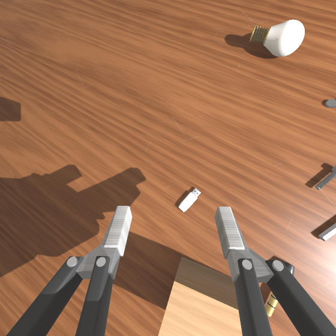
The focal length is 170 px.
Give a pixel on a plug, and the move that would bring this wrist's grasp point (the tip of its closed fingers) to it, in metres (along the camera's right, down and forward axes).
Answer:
(189,200), offset (0.020, 0.005, 0.069)

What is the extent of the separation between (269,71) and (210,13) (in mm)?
121

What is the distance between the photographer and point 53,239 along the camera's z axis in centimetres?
21.4

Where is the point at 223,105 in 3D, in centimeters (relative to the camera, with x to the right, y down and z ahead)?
(6.8, -7.7, 20.5)

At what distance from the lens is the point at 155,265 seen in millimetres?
186

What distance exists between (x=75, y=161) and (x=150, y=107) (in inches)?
4.96

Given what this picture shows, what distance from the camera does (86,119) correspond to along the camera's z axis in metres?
0.238

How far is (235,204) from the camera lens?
7.18 inches

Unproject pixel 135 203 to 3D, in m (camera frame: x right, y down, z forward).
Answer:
(-0.039, 0.043, 0.203)

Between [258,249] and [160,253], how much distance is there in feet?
0.338

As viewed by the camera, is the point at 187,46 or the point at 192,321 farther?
the point at 187,46

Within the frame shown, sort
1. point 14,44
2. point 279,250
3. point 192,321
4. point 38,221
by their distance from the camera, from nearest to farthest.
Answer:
point 192,321 < point 279,250 < point 38,221 < point 14,44

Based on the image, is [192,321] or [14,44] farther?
[14,44]

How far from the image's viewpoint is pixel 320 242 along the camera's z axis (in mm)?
162

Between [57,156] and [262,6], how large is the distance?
345mm

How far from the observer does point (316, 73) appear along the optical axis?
19.2 centimetres

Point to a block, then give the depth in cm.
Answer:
(201,303), 12.2 cm

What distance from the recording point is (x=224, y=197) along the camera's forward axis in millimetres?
186

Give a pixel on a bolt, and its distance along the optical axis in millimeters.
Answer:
(326, 179), 165 millimeters

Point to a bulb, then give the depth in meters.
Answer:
(280,37), 0.179 meters

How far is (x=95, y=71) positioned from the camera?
251mm
